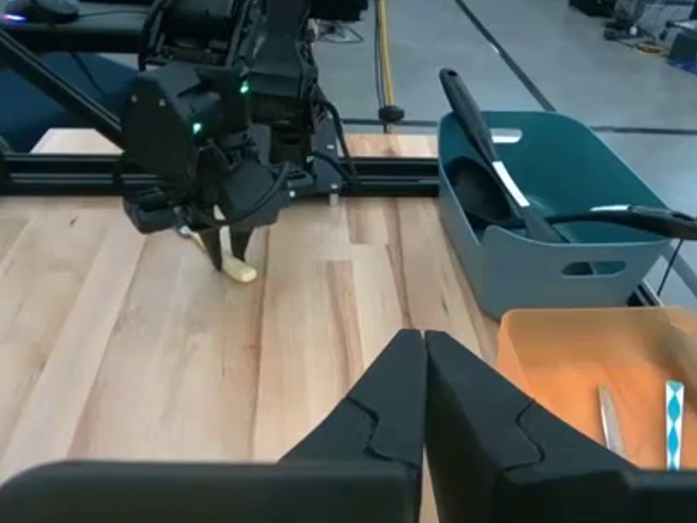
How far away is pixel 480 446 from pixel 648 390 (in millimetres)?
507

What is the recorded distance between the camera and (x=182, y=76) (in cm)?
43.3

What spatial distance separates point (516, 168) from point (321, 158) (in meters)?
0.254

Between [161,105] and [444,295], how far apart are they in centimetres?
32.8

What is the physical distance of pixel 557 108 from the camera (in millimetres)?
3201

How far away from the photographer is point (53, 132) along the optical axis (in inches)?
32.31

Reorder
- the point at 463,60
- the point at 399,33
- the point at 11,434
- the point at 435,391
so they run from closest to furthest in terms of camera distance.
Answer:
1. the point at 435,391
2. the point at 11,434
3. the point at 463,60
4. the point at 399,33

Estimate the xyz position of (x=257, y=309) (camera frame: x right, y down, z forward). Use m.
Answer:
(-0.089, 0.048, 0.558)

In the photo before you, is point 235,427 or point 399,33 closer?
point 235,427

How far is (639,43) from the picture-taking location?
424.2cm

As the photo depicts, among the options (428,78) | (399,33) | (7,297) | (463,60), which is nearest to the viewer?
(7,297)

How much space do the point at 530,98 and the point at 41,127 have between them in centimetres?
275.2

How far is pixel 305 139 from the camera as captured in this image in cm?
67.2

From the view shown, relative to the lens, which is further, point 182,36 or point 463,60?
point 463,60

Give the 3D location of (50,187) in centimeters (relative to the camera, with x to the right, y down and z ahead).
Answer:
(-36.4, -9.0, 69.7)

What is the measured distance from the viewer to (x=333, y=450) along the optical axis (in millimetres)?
61

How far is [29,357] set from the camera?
49.9 centimetres

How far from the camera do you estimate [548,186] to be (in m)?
0.699

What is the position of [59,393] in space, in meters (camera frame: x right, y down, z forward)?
(-0.239, 0.109, 0.471)

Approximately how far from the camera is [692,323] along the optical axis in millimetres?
479

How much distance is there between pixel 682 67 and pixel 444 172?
13.728 feet

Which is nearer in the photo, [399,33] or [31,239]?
[31,239]

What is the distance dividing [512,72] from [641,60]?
3.685 ft
